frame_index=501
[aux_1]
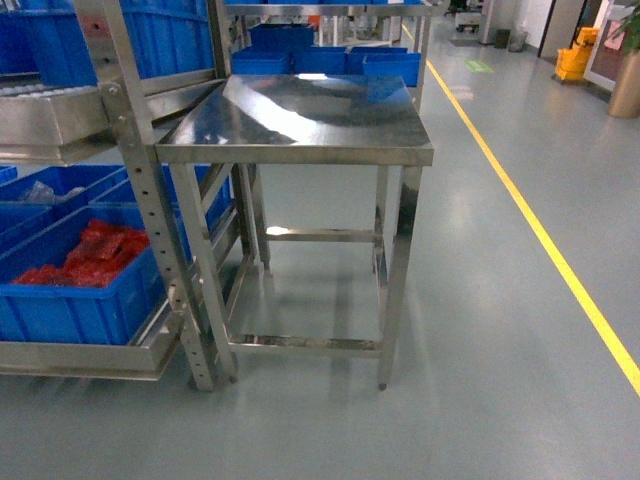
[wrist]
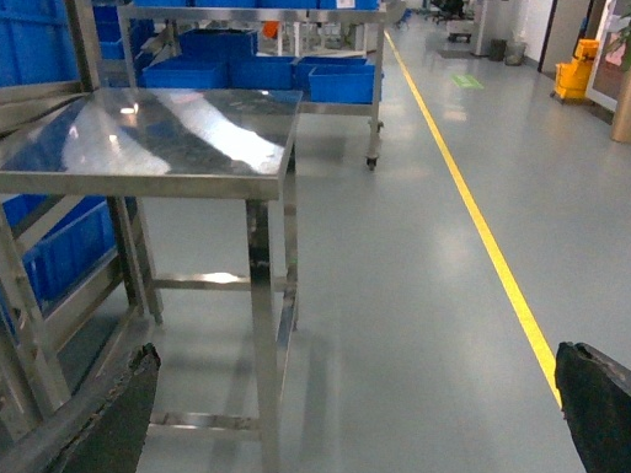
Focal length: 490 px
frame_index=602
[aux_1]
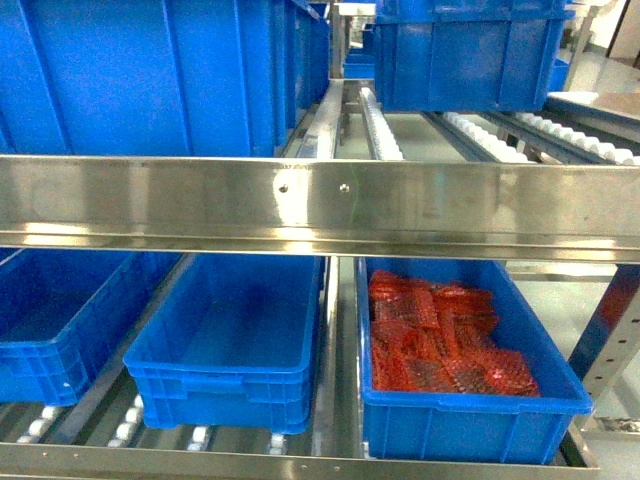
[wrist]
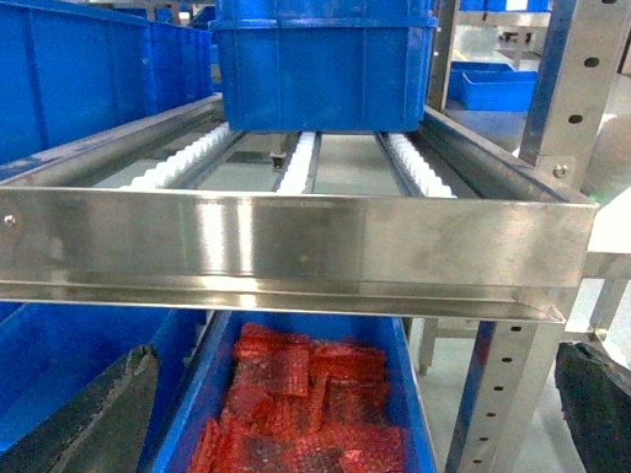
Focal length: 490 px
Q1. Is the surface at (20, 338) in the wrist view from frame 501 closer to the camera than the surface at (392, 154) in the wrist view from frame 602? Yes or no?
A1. No.

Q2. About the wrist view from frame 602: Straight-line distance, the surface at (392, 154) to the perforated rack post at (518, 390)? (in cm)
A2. 36.6 centimeters.

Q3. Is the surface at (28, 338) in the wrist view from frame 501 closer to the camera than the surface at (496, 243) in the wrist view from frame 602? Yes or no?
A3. No.

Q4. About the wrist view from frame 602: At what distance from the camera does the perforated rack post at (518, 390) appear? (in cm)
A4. 65.8 centimeters.

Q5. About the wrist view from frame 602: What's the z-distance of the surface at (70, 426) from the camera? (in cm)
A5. 7.2 centimeters.

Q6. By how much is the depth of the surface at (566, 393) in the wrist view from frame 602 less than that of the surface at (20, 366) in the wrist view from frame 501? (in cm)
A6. 88.6 centimeters.

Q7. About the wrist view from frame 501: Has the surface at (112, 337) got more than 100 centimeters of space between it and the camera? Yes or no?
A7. Yes.

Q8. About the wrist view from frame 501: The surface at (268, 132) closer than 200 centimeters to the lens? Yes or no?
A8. Yes.

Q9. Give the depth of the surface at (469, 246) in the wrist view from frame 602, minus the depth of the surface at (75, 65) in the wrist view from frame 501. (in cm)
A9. -99.1 centimeters.

